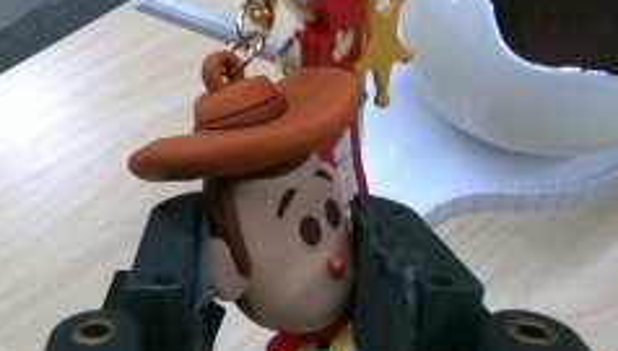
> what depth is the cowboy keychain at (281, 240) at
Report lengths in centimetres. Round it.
It's 9 centimetres away.
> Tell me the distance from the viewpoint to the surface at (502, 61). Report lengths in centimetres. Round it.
It's roughly 24 centimetres from the lens.
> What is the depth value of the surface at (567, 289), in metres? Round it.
I'd say 0.27 metres.
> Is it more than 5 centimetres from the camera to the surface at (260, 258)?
Yes
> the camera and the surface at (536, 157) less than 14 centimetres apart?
No
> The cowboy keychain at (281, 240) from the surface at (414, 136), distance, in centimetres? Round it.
It's about 24 centimetres.
